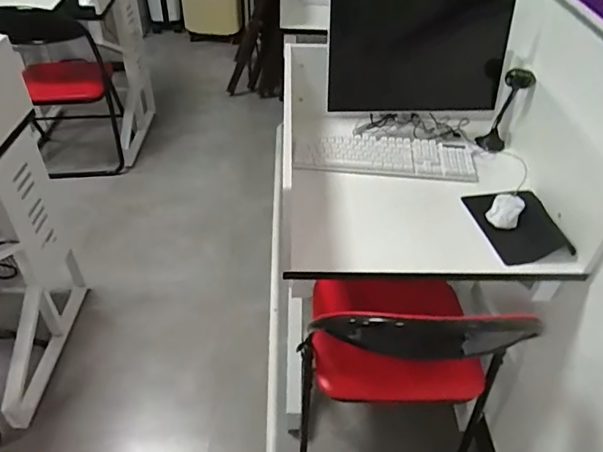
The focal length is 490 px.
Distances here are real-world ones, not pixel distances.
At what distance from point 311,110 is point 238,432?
0.95 metres

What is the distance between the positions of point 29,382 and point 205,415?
0.51 meters

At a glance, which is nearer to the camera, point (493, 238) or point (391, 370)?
point (493, 238)

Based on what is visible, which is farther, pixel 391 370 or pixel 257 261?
pixel 257 261

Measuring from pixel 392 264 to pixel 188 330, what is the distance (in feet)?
3.03

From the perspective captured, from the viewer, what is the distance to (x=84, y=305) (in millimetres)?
1589

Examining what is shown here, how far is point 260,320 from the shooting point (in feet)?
5.35

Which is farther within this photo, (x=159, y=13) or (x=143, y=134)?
(x=159, y=13)

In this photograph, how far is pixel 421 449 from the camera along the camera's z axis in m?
1.46

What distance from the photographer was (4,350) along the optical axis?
149.9cm

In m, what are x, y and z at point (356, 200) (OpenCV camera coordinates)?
(0.116, -0.053, 1.041)

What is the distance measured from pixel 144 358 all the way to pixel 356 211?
932 mm

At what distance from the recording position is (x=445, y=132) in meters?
1.18

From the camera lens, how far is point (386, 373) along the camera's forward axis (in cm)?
111.0

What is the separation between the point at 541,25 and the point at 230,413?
4.253 feet

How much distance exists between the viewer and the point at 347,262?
3.074 ft

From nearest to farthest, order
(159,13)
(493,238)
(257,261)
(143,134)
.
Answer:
(493,238) < (257,261) < (143,134) < (159,13)

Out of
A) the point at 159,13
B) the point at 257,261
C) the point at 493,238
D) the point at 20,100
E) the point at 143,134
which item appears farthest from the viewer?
the point at 159,13

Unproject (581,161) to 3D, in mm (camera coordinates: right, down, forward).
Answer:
(568, -131, 1004)

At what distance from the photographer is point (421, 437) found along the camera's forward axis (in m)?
1.46

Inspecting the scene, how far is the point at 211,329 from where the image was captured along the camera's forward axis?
5.337 feet

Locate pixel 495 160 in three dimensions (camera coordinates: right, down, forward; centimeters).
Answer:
(44.1, -14.9, 112.7)

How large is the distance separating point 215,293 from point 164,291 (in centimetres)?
17.2
